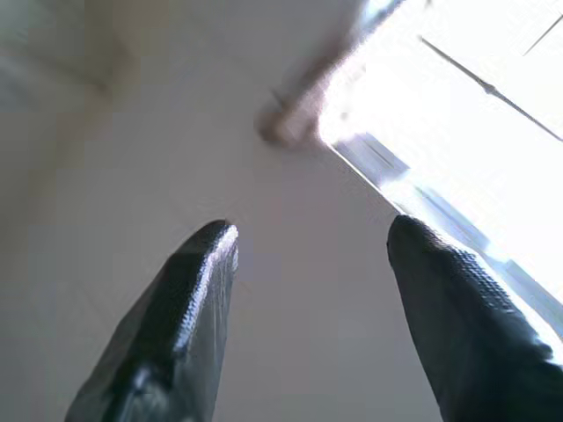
How far back is the point at (27, 293) relative to the point at (186, 259), as seen by the camera?
778 millimeters
What's the depth of the point at (373, 178) in this frame?
495 millimeters
Is the point at (276, 132) more than 300 millimeters from where the picture was taken?
yes
how far away is the point at (469, 298) from the camera in this shot
63 millimeters
Which one is deeper in the image, the point at (388, 191) or the point at (444, 264)?
the point at (388, 191)
How far are the point at (388, 191) and the point at (27, 293) from each other?
864 millimeters
